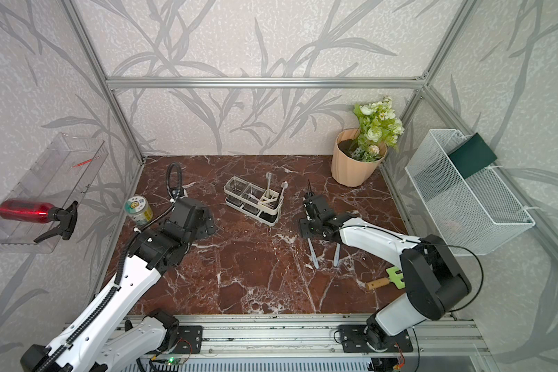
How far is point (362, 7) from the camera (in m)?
0.80
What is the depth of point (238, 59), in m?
0.92
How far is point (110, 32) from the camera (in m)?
0.84
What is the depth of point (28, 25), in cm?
65.8
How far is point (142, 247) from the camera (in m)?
0.49
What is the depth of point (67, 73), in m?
0.80
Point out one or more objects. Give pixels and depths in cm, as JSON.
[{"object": "aluminium mounting rail", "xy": [310, 336], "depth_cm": 76.5}, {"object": "small green tin can", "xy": [137, 208], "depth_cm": 95.1}, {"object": "green white artificial flowers", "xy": [380, 130], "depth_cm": 93.4}, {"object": "red spray bottle", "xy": [28, 211], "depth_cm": 55.4}, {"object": "white wire mesh basket", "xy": [475, 218], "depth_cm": 62.8}, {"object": "beige ribbed flower pot", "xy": [347, 170], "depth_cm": 102.5}]
